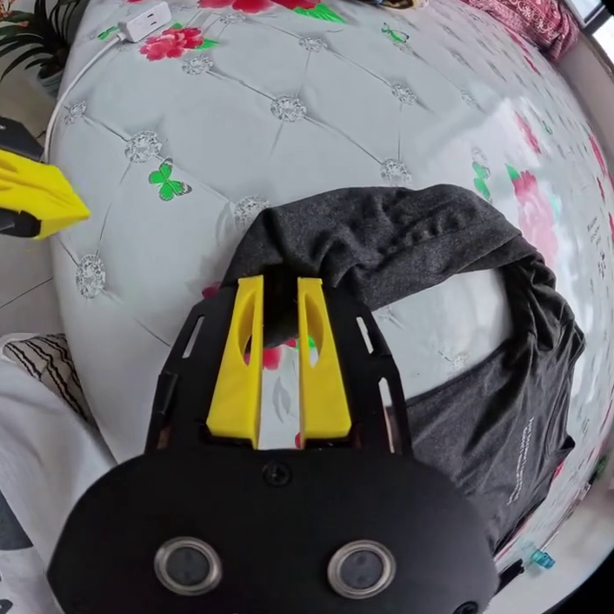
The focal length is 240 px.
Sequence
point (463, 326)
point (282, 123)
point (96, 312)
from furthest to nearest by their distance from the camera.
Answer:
point (463, 326) → point (282, 123) → point (96, 312)

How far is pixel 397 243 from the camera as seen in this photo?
158 mm

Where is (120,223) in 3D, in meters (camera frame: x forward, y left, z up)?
(0.130, 0.130, 0.057)

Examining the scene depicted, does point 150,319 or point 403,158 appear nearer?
point 150,319

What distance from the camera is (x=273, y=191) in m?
0.157

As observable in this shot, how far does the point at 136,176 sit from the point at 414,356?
25.2 centimetres

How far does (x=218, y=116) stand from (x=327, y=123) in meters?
0.089

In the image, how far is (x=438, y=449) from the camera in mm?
185

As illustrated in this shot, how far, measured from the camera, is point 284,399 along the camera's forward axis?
0.532 ft

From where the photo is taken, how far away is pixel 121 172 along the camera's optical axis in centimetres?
12.7

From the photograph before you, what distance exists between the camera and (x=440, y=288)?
0.186m

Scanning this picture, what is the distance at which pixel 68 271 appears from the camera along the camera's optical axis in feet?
0.395

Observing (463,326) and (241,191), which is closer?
(241,191)

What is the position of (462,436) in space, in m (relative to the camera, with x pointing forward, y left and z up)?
(0.190, -0.151, -0.123)

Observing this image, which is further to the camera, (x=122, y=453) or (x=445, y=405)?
(x=445, y=405)

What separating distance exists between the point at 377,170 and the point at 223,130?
127mm

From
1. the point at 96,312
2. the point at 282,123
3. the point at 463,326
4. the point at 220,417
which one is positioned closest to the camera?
the point at 220,417

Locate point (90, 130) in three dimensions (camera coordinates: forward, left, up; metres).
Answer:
(0.114, 0.179, 0.150)

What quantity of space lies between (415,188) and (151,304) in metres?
0.223

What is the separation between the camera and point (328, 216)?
15.0 cm

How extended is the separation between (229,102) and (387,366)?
8.52 inches

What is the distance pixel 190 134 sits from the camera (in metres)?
0.140

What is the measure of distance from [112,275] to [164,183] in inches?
2.99
